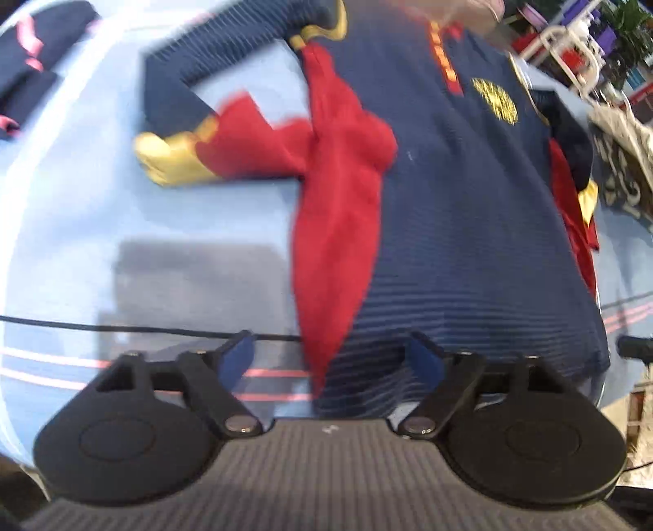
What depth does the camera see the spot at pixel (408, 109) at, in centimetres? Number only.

24.9

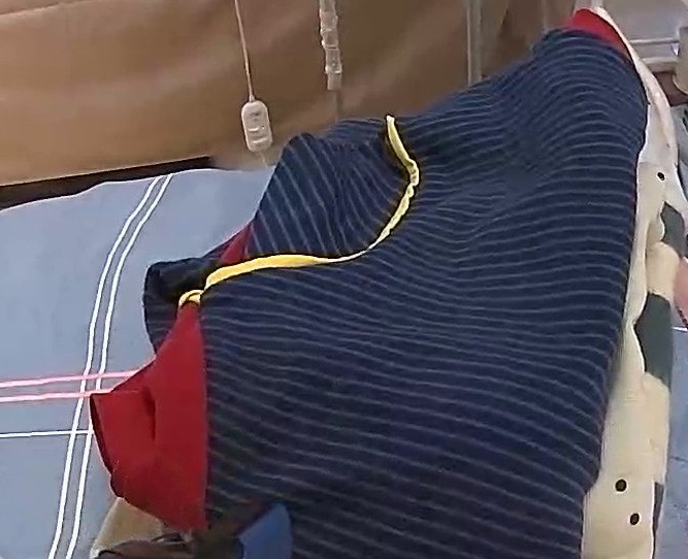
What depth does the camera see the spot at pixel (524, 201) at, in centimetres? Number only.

30.9

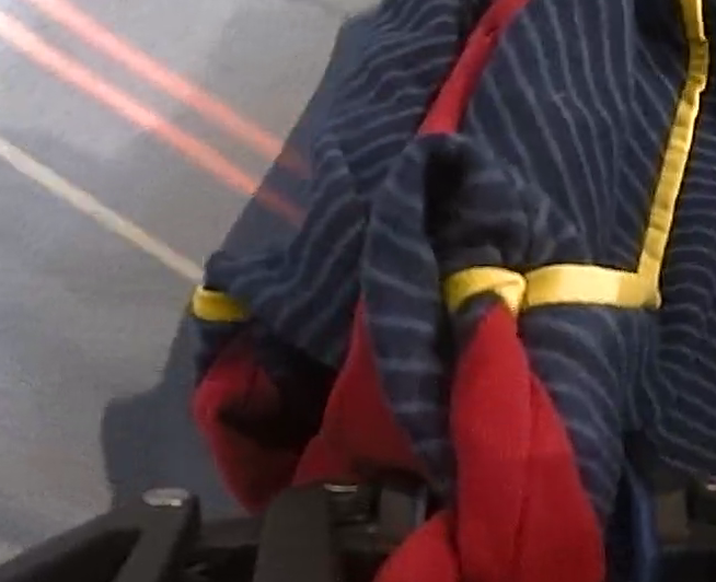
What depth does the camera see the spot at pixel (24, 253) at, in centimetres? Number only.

23.4

